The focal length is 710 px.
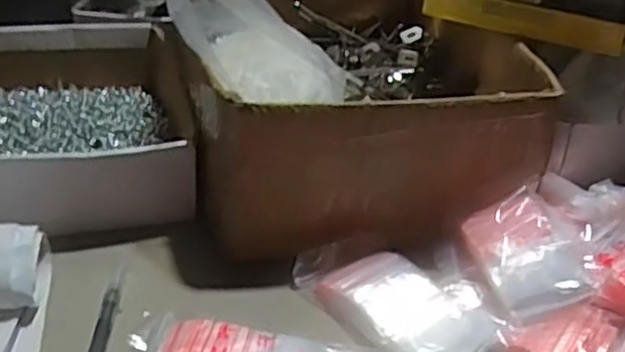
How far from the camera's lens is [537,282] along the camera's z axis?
0.444 m

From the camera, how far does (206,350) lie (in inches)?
15.84

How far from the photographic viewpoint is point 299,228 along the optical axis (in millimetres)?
479

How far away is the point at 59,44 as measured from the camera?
0.678m

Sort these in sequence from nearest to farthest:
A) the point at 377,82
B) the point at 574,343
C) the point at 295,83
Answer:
the point at 574,343
the point at 295,83
the point at 377,82

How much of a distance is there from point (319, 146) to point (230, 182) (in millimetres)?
63

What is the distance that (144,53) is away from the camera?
0.703 metres

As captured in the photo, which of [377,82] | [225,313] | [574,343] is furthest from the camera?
[377,82]

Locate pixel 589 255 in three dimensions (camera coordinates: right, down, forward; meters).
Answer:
(0.176, 0.050, 0.444)

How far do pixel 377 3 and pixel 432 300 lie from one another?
1.320 ft

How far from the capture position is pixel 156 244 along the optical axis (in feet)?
1.692

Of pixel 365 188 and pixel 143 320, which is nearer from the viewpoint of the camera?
pixel 143 320

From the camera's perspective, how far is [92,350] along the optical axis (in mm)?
419

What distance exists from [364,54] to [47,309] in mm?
397

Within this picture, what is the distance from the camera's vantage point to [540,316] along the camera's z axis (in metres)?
0.430

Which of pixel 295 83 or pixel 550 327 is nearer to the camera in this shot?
pixel 550 327

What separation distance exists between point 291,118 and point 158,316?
144 mm

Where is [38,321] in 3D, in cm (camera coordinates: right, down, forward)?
(-16.1, 8.6, 43.0)

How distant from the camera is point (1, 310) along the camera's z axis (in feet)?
1.393

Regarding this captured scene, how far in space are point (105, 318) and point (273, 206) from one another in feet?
0.403

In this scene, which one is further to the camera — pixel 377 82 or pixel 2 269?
pixel 377 82

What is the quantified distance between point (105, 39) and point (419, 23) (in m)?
0.318

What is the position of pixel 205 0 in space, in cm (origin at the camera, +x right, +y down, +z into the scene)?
(-7.2, -11.9, 49.0)
